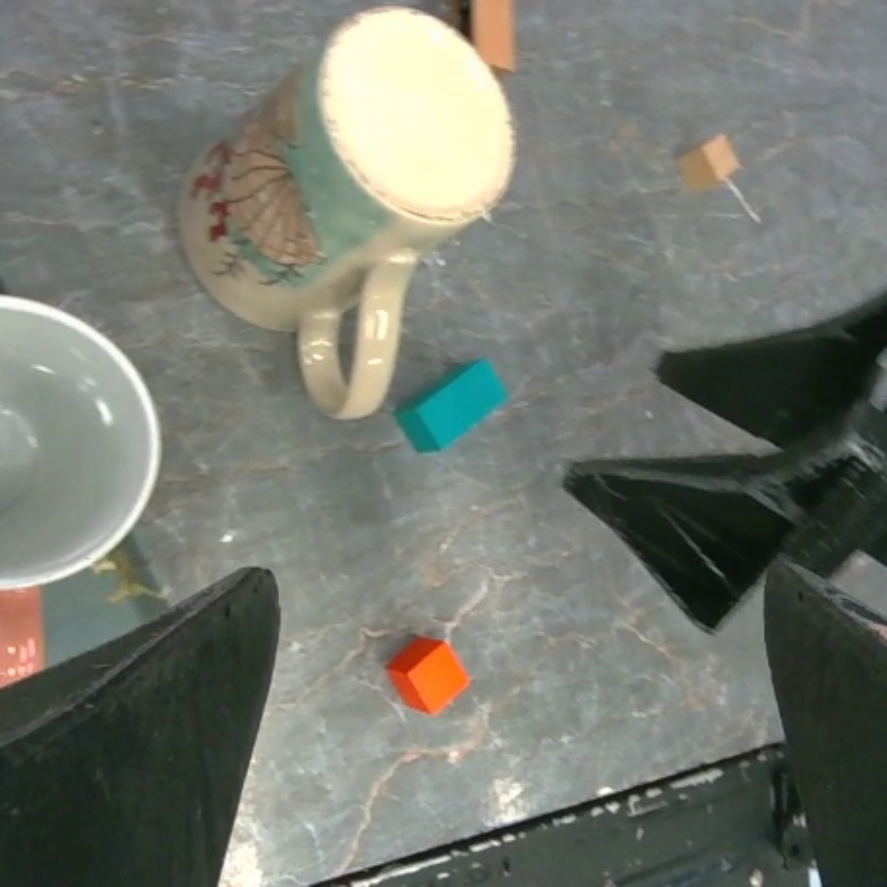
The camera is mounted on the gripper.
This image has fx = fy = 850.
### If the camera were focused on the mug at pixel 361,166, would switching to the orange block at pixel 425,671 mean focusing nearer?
No.

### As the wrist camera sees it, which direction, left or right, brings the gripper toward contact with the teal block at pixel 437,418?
Left.

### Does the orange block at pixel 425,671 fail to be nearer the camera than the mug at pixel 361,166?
Yes.

